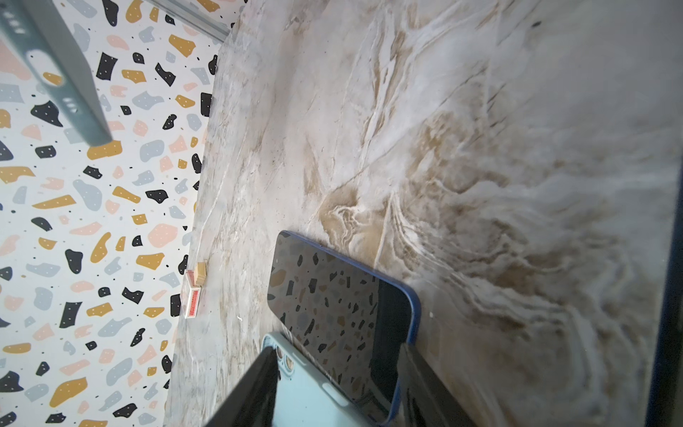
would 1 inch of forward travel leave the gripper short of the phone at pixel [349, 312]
yes
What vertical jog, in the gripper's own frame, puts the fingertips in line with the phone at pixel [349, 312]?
down by 2.8 cm
